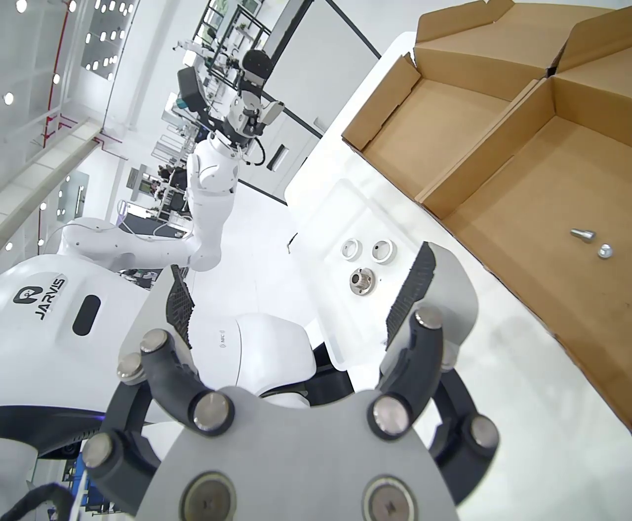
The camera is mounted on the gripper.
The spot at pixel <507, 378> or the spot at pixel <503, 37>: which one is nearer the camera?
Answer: The spot at pixel <507, 378>.
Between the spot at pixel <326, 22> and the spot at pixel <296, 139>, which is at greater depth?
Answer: The spot at pixel <296, 139>.
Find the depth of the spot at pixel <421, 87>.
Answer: 497 mm.
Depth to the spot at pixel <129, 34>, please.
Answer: 4012 mm.
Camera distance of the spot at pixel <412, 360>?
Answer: 68 mm.
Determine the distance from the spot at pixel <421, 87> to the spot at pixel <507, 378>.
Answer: 569 mm.
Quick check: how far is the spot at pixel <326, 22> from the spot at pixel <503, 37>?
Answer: 644 mm.
